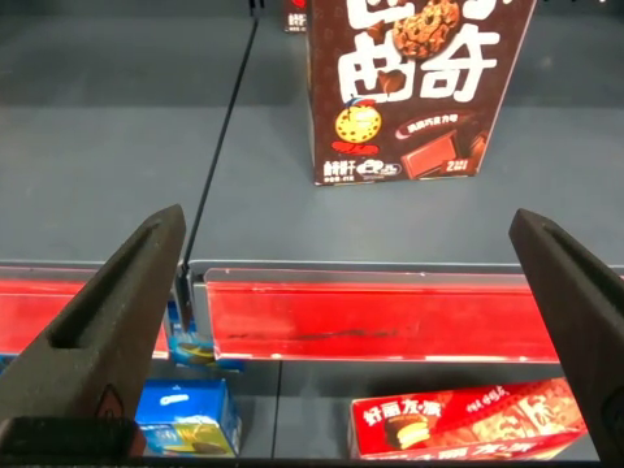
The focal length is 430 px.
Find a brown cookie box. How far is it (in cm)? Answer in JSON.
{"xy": [420, 83], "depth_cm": 19.6}
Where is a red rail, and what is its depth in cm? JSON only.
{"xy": [362, 319], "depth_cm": 19.8}
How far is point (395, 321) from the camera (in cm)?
19.9
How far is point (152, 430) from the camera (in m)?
0.434
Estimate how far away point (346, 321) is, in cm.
19.9
